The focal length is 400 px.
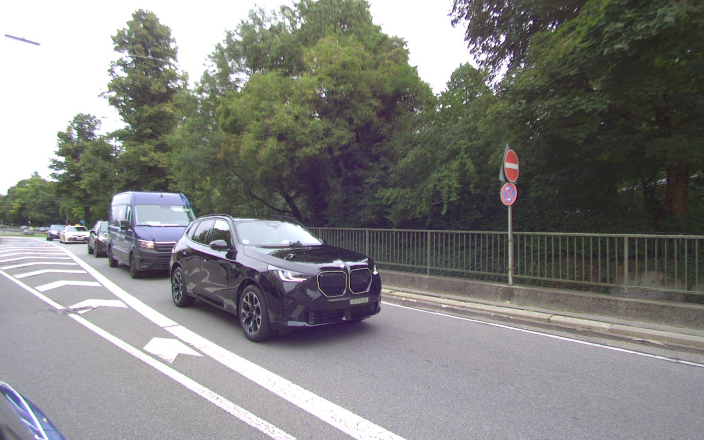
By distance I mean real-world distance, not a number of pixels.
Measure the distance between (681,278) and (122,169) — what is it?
40431mm

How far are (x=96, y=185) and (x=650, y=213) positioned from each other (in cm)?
3749

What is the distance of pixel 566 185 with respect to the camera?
12086 mm

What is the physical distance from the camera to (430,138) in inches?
557

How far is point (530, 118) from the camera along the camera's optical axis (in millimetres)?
8699

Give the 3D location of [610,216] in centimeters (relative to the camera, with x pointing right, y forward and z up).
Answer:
(764, 1179, 10)

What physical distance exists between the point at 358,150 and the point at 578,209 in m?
8.70

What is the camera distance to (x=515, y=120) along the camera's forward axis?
876 centimetres

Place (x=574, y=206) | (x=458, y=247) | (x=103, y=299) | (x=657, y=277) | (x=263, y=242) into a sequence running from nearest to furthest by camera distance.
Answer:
(x=263, y=242), (x=103, y=299), (x=657, y=277), (x=574, y=206), (x=458, y=247)

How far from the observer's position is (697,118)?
10.3 m

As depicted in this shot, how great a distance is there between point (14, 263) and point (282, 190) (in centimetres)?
1360

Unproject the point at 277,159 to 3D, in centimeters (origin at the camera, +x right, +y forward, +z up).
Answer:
(-280, 1483, 220)

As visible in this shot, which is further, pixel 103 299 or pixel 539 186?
pixel 539 186

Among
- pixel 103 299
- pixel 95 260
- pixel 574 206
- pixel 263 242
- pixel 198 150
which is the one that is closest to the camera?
pixel 263 242

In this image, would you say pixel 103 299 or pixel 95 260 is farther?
pixel 95 260

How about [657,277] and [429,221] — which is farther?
[429,221]

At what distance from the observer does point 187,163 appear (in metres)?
22.2

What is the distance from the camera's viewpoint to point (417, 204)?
15.3m

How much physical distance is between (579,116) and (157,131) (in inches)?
1463

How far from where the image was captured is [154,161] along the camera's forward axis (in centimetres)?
3419

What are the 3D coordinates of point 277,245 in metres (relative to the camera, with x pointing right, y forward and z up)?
(-1.39, 7.31, -0.45)

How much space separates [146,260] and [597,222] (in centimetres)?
1300

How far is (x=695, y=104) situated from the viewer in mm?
9948
